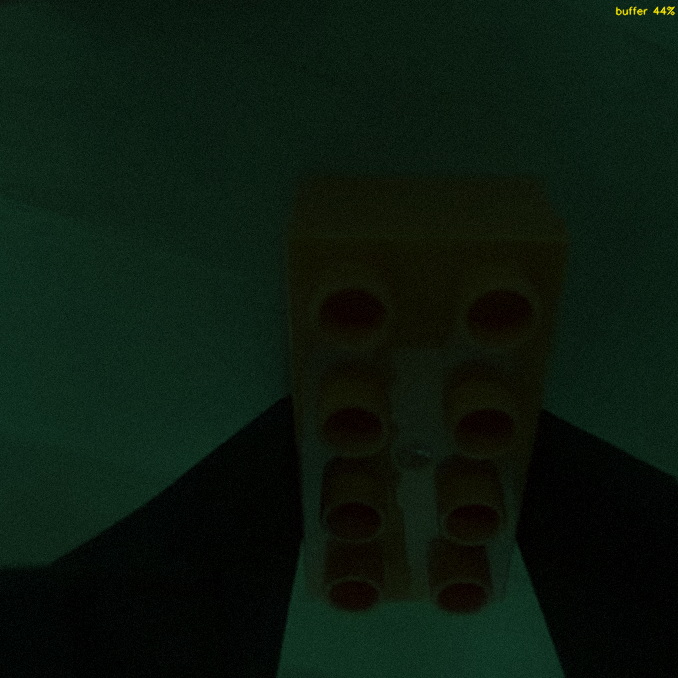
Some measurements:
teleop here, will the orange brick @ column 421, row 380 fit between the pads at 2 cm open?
no
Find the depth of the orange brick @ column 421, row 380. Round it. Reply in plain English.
The orange brick @ column 421, row 380 is at a depth of 8 cm.
